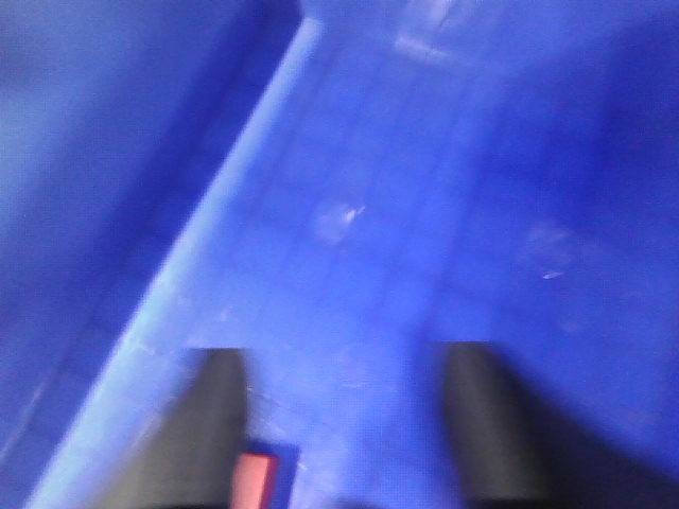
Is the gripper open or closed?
The gripper is open.
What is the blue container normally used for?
Storing or carrying things
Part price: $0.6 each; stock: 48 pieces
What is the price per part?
The price is $0.6 each.
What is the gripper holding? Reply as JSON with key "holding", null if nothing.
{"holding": null}
Estimate how far from the lens the red cube @ 256,483 is. Report lengths in inches.
It's about 10.2 inches away.
